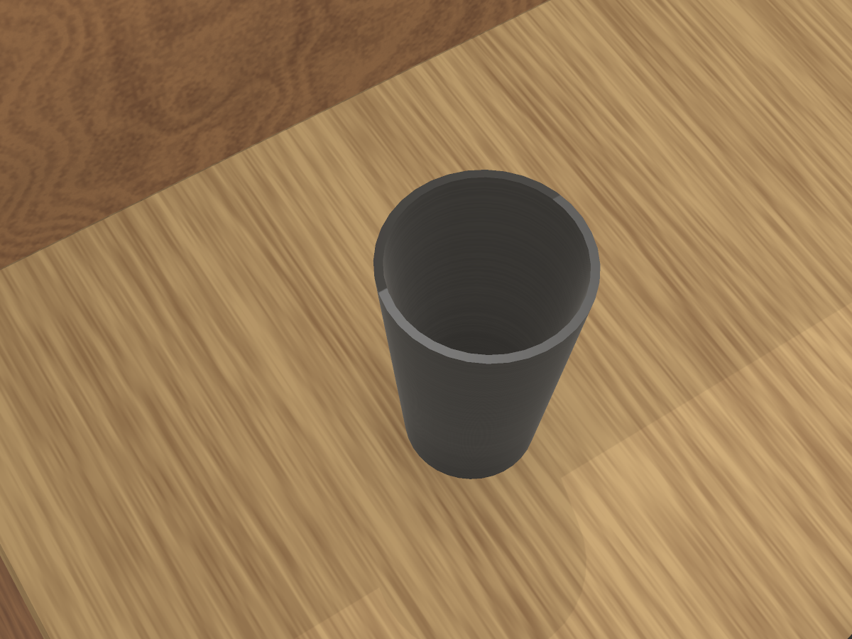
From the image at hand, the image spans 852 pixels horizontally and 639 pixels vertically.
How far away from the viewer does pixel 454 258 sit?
50.7 cm

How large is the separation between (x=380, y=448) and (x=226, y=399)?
62 millimetres

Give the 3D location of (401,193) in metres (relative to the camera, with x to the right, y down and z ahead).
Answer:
(-0.010, -0.052, 0.606)

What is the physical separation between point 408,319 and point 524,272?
0.143ft

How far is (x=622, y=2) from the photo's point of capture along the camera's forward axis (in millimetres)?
659

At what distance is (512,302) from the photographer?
1.720 feet

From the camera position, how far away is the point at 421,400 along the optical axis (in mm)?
488

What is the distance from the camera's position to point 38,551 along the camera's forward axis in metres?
0.527

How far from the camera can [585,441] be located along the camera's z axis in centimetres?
55.2

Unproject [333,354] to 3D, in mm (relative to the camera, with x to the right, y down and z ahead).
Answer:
(-36, 14, 569)

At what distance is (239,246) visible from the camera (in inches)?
23.30

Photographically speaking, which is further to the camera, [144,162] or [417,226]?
[144,162]

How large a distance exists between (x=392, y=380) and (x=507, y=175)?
0.121 meters

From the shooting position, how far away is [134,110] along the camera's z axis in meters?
0.618

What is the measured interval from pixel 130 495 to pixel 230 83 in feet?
0.652

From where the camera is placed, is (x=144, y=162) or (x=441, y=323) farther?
(x=144, y=162)
